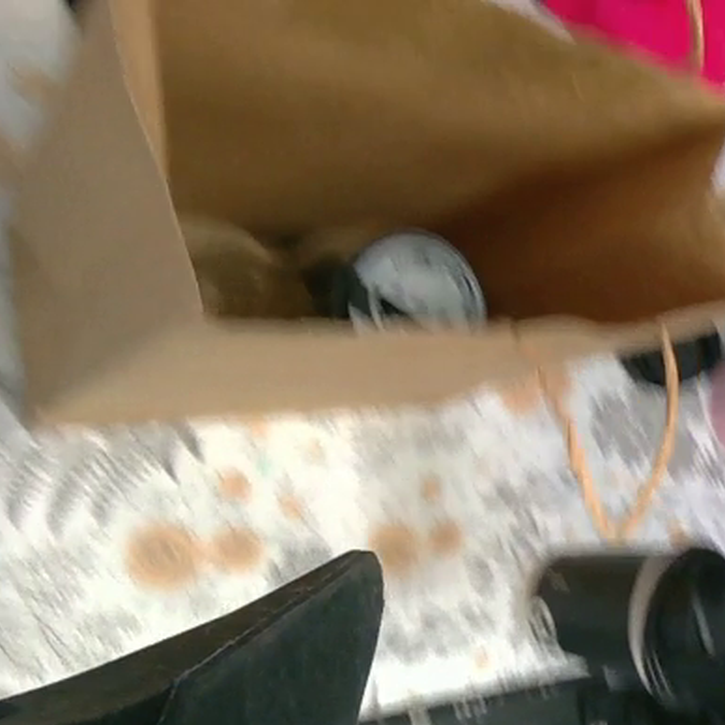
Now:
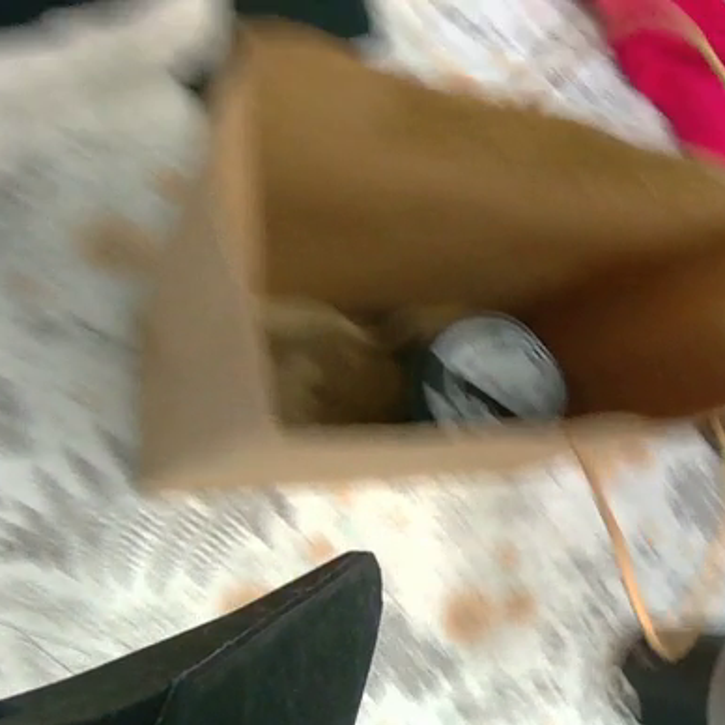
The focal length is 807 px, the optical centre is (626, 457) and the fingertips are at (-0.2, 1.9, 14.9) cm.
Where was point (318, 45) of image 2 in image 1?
out of view
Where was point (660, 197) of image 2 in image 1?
[588, 100]
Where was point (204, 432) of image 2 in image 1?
[124, 336]
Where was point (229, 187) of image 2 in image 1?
[139, 59]
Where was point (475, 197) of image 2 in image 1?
[393, 92]
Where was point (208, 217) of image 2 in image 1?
[119, 90]
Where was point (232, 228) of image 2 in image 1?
[144, 104]
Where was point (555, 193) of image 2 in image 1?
[477, 91]
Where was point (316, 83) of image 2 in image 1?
out of view
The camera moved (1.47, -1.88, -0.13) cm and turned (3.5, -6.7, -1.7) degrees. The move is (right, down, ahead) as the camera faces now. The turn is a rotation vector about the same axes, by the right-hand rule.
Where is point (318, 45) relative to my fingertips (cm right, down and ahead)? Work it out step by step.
In image 1: out of view, so can't triangulate
Estimated depth ~ 24.3 cm
Right of the camera ~ -9.4 cm
Down from the camera ~ -12.5 cm
Offset = (right, down, depth) - fingertips = (-9.4, -12.5, 24.3) - (-0.2, 1.9, 14.9) = (-9.2, -14.4, 9.4) cm
Between the fingers? no
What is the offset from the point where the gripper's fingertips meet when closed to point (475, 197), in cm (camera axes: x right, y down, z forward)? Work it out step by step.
In image 1: (393, 92)
Lens distortion: small
Corrected for the turn = (393, 92) rotated by (-3.5, 6.7, 1.7) degrees = (506, 153)
Parallax in y = 153 - 197 = -44 px
Pixels from centre = 153 - 457 = -304 px
Depth = (focal length * move down - pixels from centre * move ahead) / parallax = (807 * (-1.88) - (-304) * (-0.13)) / (-44) = (-1517.16 - 39.52) / (-44) = -1556.68 / (-44) = 35.4 cm
Right of the camera = (x - centre x) * depth / focal length = (475 - 626) * 35.4 / 807 = -6.6 cm
Down from the camera = (y - centre y) * depth / focal length = (197 - 457) * 35.4 / 807 = -11.4 cm
Offset = (right, down, depth) - fingertips = (-6.6, -11.4, 35.4) - (-0.2, 1.9, 14.9) = (-6.4, -13.3, 20.5) cm
Between the fingers? no
